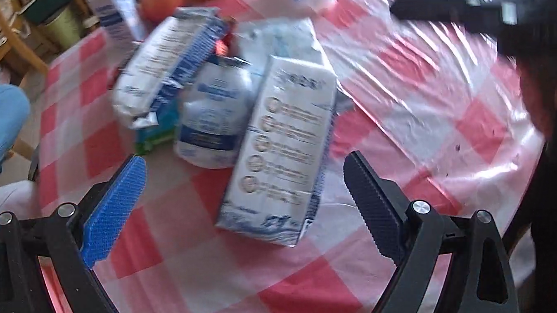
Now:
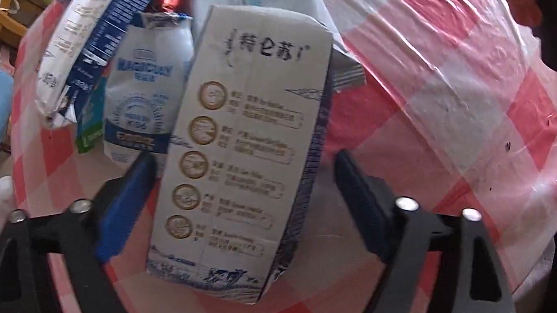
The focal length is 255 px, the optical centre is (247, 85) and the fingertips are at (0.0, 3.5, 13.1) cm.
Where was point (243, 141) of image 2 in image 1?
[290, 130]
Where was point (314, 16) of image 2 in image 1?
[325, 67]
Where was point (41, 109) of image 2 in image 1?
[124, 111]
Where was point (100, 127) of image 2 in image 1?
[170, 132]
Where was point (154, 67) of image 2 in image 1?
[224, 91]
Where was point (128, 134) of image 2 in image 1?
[201, 134]
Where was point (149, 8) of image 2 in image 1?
[213, 53]
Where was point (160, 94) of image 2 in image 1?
[227, 109]
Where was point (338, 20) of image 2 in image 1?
[336, 72]
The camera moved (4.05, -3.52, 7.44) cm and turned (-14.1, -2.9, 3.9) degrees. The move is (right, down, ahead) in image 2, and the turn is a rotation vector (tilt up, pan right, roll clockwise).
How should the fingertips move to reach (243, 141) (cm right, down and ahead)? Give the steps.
Same point in image 1: (290, 130)
Lens distortion: small
With the camera's turn undone = (290, 130) rotated by (14.1, 2.9, -3.9) degrees = (304, 63)
Disparity in y = 63 - 141 = -78 px
Pixels from centre = 63 - 85 = -22 px
Depth = (focal length * move down - pixels from centre * move ahead) / disparity = (255 * (-3.52) - (-22) * 7.44) / (-78) = (-897.6 - (-163.68)) / (-78) = -733.92 / (-78) = 9.4 cm
Right of the camera = (x - centre x) * depth / focal length = (243 - 247) * 9.4 / 255 = -0.1 cm
Down from the camera = (y - centre y) * depth / focal length = (141 - 85) * 9.4 / 255 = 2.1 cm
From the fingertips = (right, down, depth) - fingertips = (-0.1, 2.1, 9.4) - (0.0, 3.5, 13.1) = (-0.1, -1.4, -3.7) cm
Between the fingers? no
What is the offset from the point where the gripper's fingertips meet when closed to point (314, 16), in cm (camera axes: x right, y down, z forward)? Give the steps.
Same point in image 1: (325, 67)
Lens distortion: small
With the camera's turn undone = (325, 67) rotated by (14.1, 2.9, -3.9) degrees = (340, -6)
Disparity in x = 340 - 314 = 26 px
Pixels from centre = 340 - 247 = 93 px
Depth = (focal length * move right - pixels from centre * move ahead) / disparity = (255 * 4.05 - 93 * 7.44) / 26 = (1032.75 - 691.92) / 26 = 340.83 / 26 = 13.1 cm
Right of the camera: about 3.6 cm
Down from the camera: about -3.7 cm
From the fingertips = (right, down, depth) - fingertips = (3.6, -3.7, 13.1) - (0.0, 3.5, 13.1) = (3.6, -7.2, 0.0) cm
Between the fingers? no
